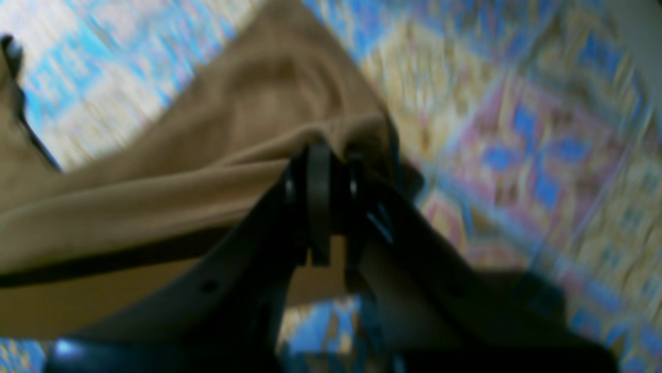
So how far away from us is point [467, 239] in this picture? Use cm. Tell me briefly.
I'd estimate 16.8 cm.
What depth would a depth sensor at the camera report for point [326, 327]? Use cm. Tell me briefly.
Around 16.6 cm.
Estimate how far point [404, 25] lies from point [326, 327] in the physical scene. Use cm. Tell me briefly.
Just about 22.3 cm.
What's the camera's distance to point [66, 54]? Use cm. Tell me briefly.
Close to 26.5 cm.
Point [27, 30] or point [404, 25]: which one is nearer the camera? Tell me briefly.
I'd say point [404, 25].
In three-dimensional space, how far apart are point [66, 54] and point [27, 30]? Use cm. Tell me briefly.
About 6.9 cm apart.
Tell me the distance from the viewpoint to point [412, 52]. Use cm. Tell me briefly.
Point [412, 52] sits about 21.3 cm away.
